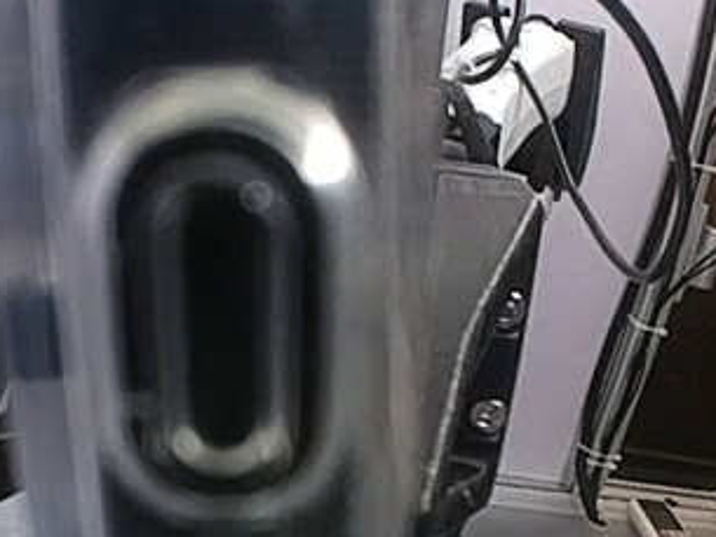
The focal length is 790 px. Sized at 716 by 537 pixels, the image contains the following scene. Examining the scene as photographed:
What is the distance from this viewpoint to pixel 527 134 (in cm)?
41.2

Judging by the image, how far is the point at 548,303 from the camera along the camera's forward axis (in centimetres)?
76.9

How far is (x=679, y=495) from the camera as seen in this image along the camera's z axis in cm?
83.9

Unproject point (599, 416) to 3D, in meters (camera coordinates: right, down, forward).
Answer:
(0.250, 0.145, 0.780)

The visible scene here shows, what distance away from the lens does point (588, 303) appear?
0.772 metres

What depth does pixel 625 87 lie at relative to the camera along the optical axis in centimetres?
70.1

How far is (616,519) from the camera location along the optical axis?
772 millimetres

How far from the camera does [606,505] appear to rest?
794 millimetres

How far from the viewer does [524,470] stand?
32.22 inches

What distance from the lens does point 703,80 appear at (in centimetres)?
68.9

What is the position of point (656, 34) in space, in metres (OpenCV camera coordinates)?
(0.280, -0.220, 0.688)
